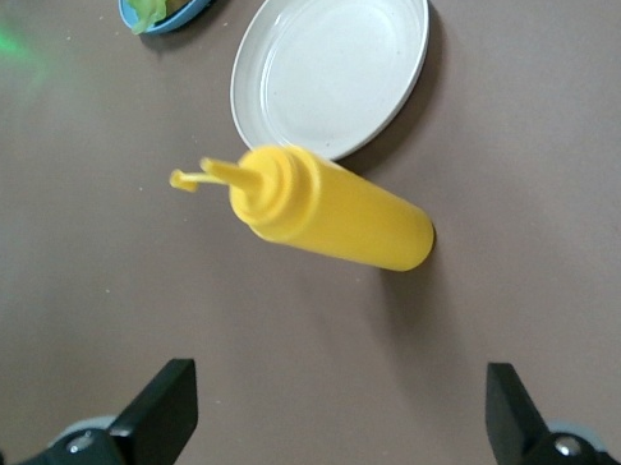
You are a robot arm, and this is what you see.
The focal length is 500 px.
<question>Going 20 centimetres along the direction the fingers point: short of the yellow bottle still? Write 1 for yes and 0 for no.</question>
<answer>0</answer>
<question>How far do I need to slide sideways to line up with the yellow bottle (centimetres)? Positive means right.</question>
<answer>-0.8</answer>
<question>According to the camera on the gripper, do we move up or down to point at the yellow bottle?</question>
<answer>up</answer>
